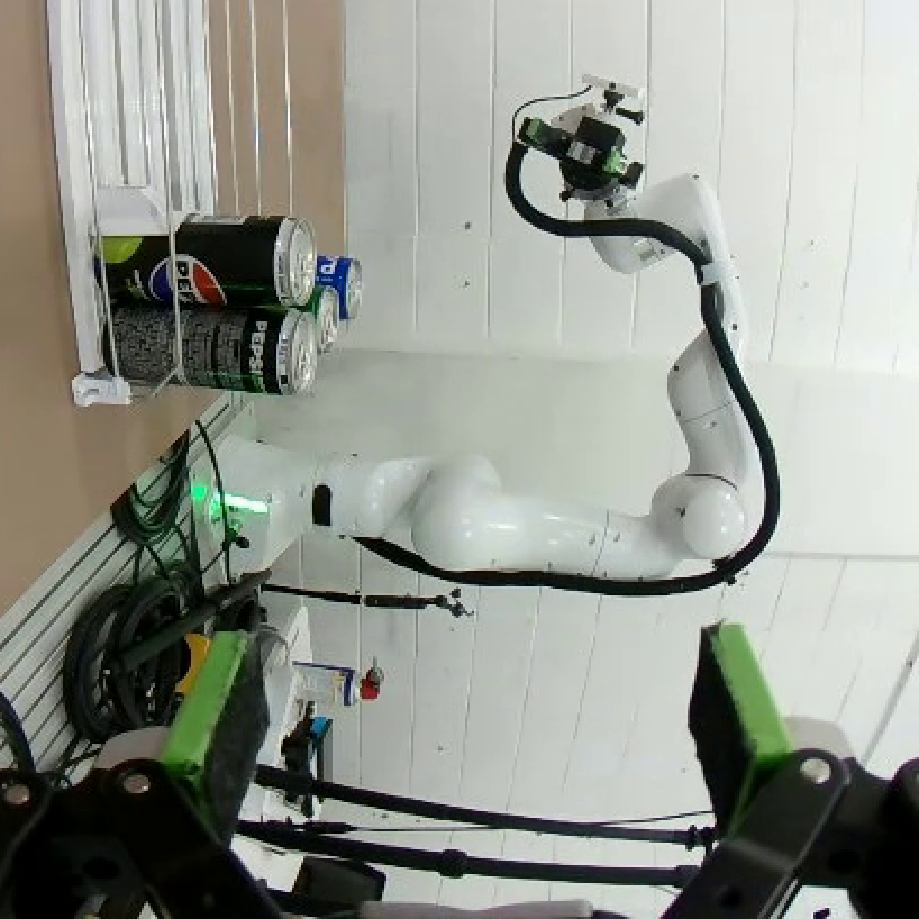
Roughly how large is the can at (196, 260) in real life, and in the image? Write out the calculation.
Physical span ≈ 13.5 cm
Opposite edges: (102, 260), (315, 260)
Span in the image = 315 − 102 = 213 px
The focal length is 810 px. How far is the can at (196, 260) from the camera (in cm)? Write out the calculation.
Distance = focal length × physical span ÷ span in the image = 810 × 13.5 ÷ 213 = 51.3 cm
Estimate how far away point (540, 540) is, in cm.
99.8
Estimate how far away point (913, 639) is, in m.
1.964
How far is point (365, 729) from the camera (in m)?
2.509
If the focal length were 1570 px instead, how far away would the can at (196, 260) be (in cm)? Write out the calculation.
Distance = focal length × physical span ÷ span in the image = 1570 × 13.5 ÷ 213 = 99.5 cm
